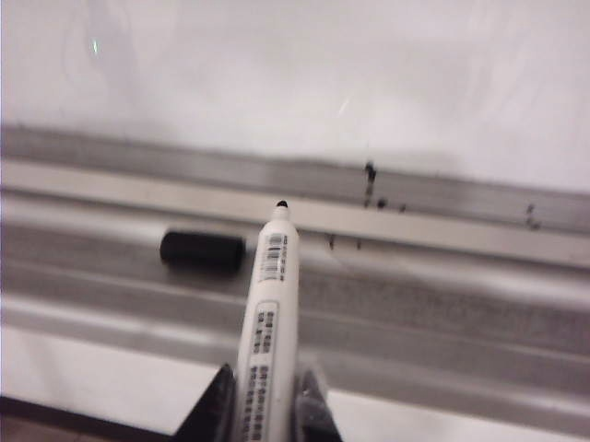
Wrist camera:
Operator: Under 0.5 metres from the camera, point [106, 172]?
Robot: Yep.
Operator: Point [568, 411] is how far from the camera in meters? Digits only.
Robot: 0.126
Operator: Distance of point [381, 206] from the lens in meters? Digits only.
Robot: 0.178
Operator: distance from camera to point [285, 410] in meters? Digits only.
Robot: 0.087
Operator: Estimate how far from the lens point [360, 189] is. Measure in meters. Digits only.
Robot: 0.177
